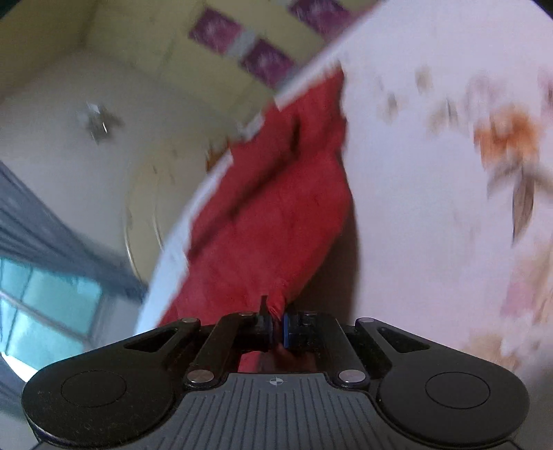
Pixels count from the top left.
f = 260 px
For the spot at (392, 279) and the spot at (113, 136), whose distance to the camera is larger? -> The spot at (113, 136)
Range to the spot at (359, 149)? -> About 29.6 centimeters
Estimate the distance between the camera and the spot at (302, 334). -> About 9.4 centimeters
